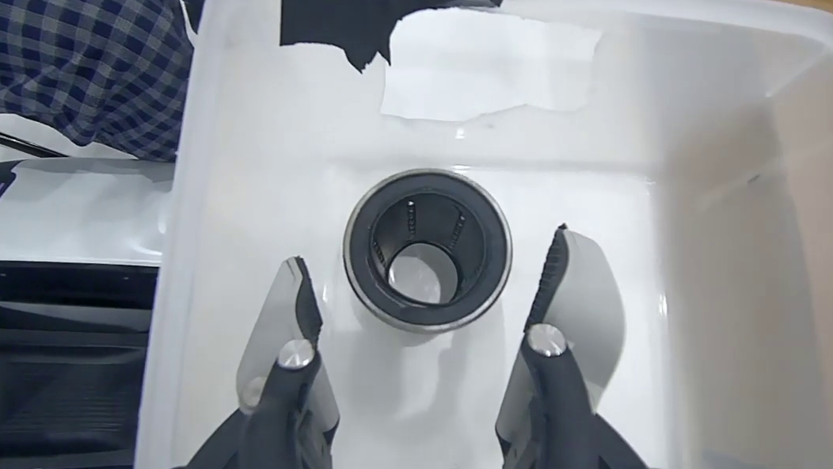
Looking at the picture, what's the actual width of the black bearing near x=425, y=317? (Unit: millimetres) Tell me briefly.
Width-wise, the black bearing near x=425, y=317 comes in at 51 millimetres.

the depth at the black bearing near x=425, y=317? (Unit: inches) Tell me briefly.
The z-distance from the camera to the black bearing near x=425, y=317 is 4.4 inches.

